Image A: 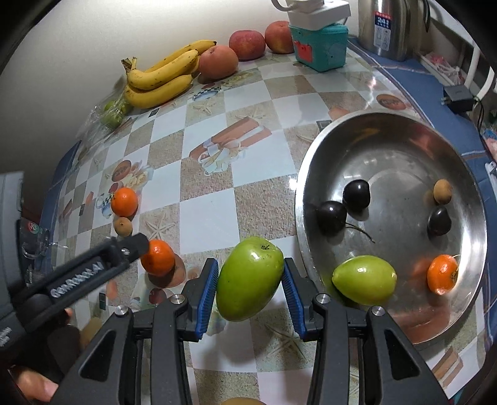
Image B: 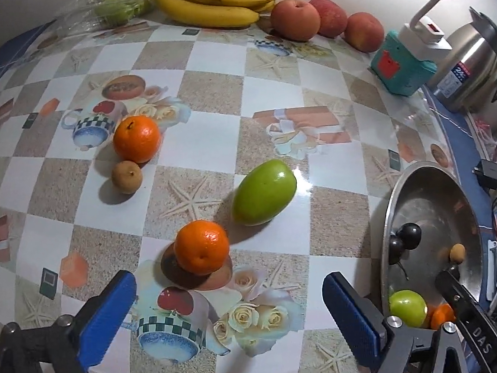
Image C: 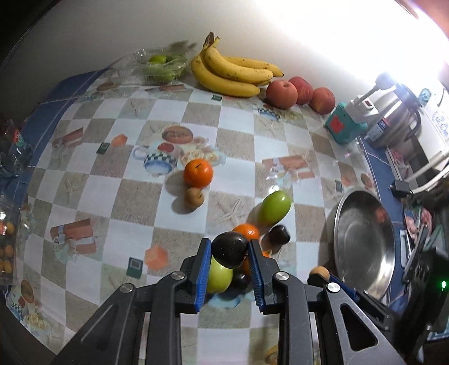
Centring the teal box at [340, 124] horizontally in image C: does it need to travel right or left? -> left
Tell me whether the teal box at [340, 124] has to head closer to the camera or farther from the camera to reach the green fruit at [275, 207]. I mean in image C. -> closer
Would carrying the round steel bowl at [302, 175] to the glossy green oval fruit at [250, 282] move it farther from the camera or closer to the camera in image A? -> closer
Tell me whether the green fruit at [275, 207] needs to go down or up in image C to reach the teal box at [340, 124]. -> up
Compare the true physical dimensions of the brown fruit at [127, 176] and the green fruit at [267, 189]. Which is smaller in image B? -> the brown fruit
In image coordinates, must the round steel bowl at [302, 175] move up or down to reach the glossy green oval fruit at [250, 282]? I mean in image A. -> down
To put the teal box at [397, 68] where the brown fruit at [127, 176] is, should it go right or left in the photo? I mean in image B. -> left
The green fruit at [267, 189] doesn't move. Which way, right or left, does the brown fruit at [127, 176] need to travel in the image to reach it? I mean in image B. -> right
